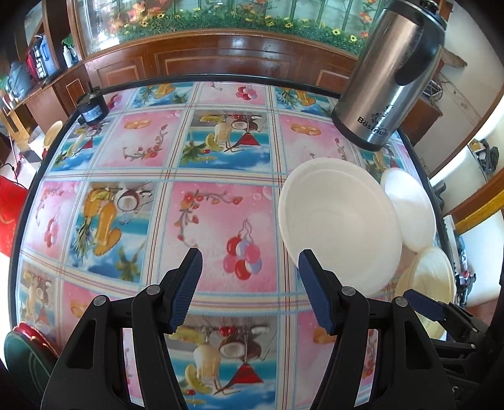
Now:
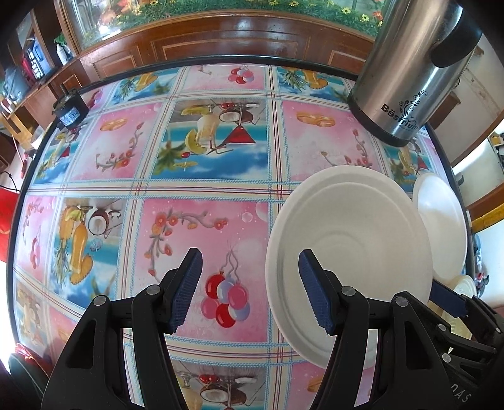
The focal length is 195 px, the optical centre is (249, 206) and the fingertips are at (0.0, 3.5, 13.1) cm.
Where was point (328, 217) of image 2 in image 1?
[316, 196]
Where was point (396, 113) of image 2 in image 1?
[369, 123]
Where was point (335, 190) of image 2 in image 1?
[319, 175]
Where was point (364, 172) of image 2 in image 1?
[341, 162]
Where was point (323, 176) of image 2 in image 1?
[309, 164]
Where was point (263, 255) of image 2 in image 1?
[270, 223]
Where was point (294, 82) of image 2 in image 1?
[289, 100]
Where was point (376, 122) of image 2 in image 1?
[353, 131]
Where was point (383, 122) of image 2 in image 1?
[360, 131]
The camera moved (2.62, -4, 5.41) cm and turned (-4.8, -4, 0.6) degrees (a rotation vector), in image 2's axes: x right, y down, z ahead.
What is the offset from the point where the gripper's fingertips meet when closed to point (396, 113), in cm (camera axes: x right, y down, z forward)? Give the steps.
Same point in image 1: (369, 123)
Lens distortion: too large to triangulate
Depth ≈ 16.8 cm
Right of the camera ≈ 18.1 cm
Down from the camera ≈ -11.5 cm
Offset = (right, down, depth) - fingertips = (18.1, -11.5, 16.8) - (0.0, 3.5, 13.1) = (18.1, -15.0, 3.7) cm
Is that point where the fingertips would close? no
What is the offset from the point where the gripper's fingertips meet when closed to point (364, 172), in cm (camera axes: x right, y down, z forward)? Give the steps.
Same point in image 1: (341, 162)
Lens distortion: large, but it mostly cancels out here
Corrected for the turn = (341, 162) rotated by (4.8, 4, -0.6) degrees = (360, 141)
Parallax in y = 141 - 172 = -31 px
Pixels from centre = 141 - 206 = -65 px
Depth = (focal length * move down - pixels from centre * move ahead) / parallax = (195 * (-4) - (-65) * 5.41) / (-31) = (-780 - (-351.65)) / (-31) = -428.35 / (-31) = 13.8 cm
Right of the camera ≈ 9.4 cm
Down from the camera ≈ -2.8 cm
Offset = (right, down, depth) - fingertips = (9.4, -2.8, 13.8) - (0.0, 3.5, 13.1) = (9.4, -6.3, 0.7) cm
Is that point where the fingertips would close? no
